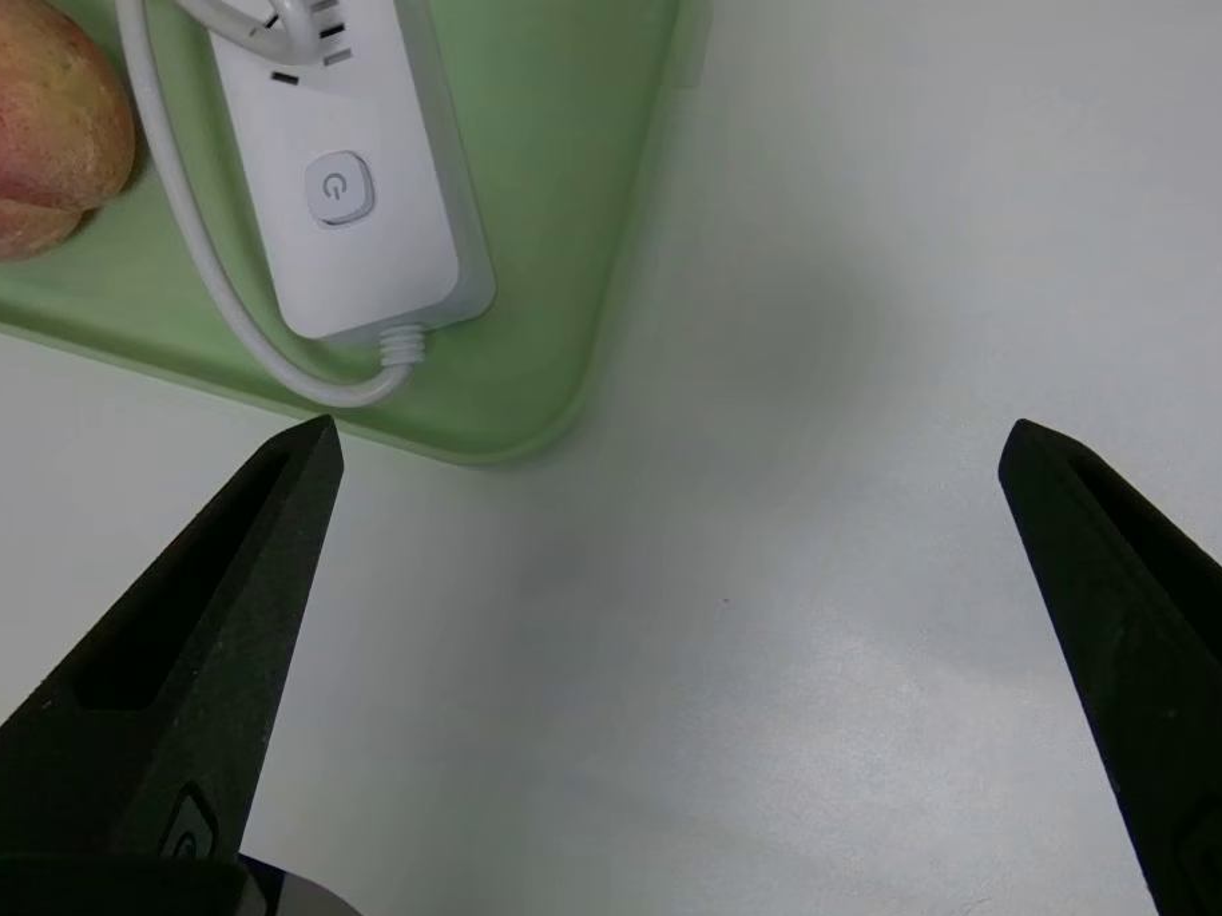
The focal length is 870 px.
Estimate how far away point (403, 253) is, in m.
0.209
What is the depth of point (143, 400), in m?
0.263
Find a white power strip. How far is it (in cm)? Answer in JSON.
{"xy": [345, 118], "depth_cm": 20.8}
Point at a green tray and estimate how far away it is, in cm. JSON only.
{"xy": [552, 62], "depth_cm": 22.8}
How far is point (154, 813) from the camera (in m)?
0.070
